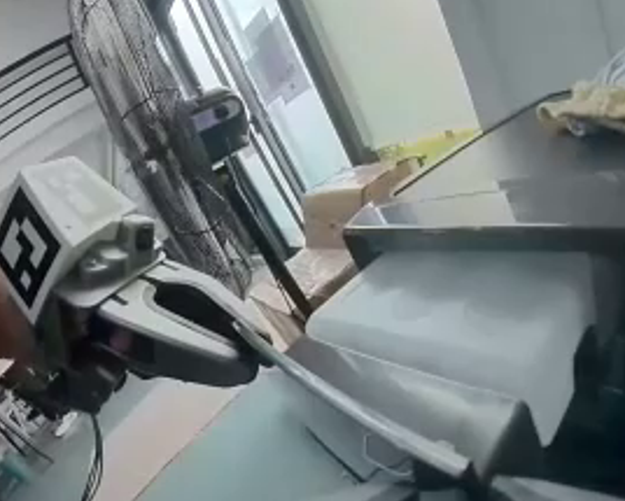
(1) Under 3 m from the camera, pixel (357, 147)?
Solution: Yep.
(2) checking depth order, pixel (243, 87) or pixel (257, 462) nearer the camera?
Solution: Pixel (257, 462).
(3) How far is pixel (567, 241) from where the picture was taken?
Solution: 0.12 m.
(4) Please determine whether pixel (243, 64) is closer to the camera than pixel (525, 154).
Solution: Nope.
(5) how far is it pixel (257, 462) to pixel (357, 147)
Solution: 1.40 m.
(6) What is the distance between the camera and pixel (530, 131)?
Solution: 0.29 m.
